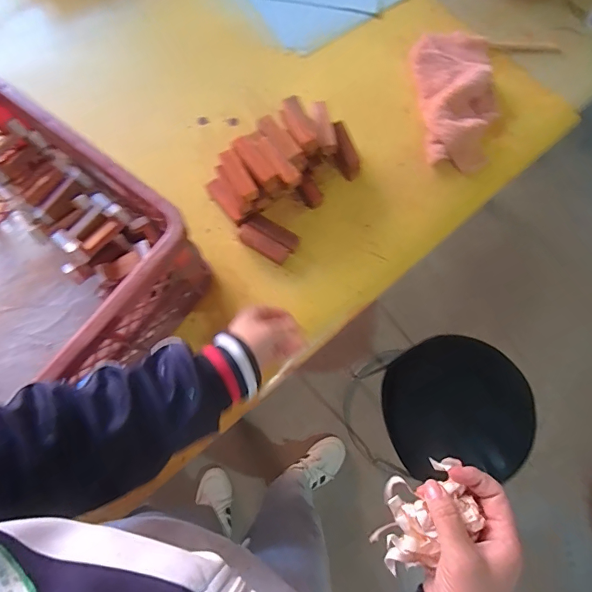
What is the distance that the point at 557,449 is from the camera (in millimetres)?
1164

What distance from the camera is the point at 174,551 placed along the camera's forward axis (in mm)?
241

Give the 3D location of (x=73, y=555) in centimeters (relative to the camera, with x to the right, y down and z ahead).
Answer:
(-11.5, 13.4, 21.6)

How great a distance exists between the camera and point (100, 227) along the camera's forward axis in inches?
19.91

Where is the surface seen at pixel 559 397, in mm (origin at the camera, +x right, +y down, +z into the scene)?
(769, 296, 1221)

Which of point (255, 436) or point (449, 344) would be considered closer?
point (449, 344)

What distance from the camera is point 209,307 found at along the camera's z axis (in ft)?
1.986

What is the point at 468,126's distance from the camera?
639mm

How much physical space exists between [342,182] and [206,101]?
0.859 feet

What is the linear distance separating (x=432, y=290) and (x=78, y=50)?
3.719 feet

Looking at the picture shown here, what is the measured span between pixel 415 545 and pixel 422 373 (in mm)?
560

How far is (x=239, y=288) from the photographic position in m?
0.614

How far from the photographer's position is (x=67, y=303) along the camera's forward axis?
0.583 metres

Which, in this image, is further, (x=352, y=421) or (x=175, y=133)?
(x=352, y=421)

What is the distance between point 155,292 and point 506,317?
1185 mm

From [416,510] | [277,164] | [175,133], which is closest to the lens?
[416,510]

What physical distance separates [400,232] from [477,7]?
464 mm

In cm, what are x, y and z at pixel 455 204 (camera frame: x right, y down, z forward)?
(24.5, -14.1, 64.5)

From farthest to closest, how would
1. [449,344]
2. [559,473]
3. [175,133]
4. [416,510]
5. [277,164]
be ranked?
[559,473]
[449,344]
[175,133]
[277,164]
[416,510]

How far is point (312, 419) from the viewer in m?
1.212

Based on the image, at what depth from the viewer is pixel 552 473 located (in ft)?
3.770

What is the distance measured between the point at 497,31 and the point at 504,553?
2.629ft

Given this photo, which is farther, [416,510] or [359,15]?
[359,15]
